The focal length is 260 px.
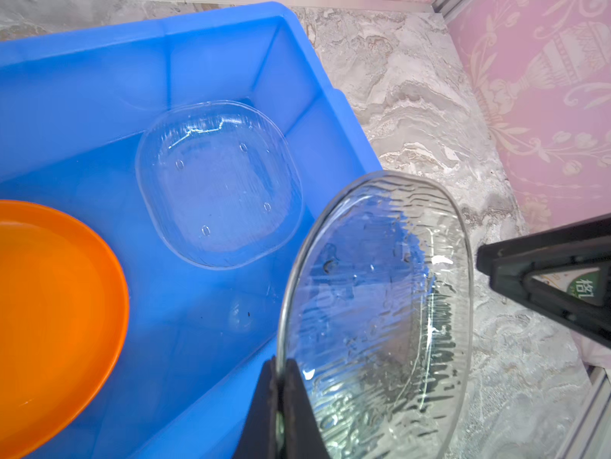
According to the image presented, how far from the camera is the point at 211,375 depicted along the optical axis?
8.46 inches

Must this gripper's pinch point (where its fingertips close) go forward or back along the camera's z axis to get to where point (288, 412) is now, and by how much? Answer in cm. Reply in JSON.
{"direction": "back", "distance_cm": 2.6}

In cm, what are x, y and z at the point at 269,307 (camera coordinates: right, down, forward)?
(-3.7, 7.1, 25.0)

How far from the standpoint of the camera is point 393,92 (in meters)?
0.406

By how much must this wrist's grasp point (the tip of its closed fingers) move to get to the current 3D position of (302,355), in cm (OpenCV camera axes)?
(0.8, 0.1, 1.7)

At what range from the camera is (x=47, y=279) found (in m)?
0.165

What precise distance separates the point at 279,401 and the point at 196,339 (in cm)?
16.7

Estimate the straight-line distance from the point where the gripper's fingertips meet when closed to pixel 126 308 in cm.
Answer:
14.4

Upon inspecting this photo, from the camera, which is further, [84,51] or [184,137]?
[184,137]

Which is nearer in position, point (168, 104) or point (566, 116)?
point (168, 104)

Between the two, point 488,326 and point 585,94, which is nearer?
point 488,326

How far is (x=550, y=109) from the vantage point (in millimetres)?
491

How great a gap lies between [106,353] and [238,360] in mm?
102

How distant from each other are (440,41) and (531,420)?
0.601 meters

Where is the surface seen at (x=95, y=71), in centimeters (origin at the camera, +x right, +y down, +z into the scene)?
(-12.8, -9.0, 14.3)

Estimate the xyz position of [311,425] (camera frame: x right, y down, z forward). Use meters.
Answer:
(0.001, 0.046, 0.065)

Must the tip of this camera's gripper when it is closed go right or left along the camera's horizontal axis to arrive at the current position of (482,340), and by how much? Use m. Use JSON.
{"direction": "right", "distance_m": 0.263}

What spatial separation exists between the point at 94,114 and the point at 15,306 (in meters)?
0.133

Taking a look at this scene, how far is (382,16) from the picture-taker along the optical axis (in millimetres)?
427

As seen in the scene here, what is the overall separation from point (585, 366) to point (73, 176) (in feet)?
2.695

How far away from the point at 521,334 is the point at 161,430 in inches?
20.49

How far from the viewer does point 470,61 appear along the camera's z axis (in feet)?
1.826

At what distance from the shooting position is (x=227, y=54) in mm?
201

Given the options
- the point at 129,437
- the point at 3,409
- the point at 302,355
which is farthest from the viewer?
the point at 129,437

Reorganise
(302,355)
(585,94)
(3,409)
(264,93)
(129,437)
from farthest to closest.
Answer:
1. (585,94)
2. (264,93)
3. (129,437)
4. (3,409)
5. (302,355)

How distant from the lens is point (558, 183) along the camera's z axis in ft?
1.689

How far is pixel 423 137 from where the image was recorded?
0.421 m
